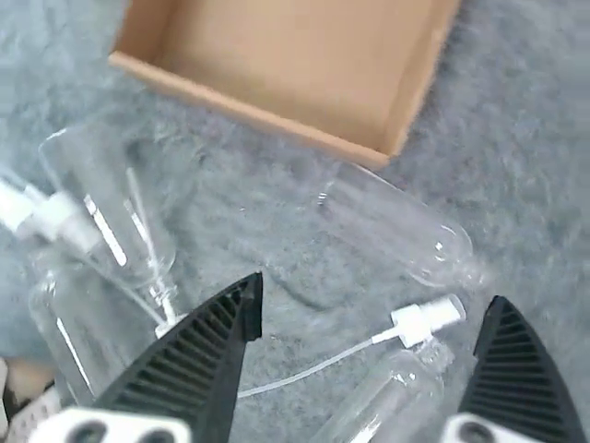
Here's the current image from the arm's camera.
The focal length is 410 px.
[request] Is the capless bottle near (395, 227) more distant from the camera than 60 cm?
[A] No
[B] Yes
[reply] A
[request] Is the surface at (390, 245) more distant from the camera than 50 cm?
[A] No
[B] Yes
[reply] A
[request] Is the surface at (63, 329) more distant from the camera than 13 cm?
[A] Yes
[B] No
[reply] A
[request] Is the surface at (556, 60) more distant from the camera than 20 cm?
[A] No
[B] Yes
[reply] B
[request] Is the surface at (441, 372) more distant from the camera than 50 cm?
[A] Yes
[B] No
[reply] B
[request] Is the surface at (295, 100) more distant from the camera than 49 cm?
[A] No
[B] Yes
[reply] A
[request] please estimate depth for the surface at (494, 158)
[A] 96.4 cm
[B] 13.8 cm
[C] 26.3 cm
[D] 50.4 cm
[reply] C
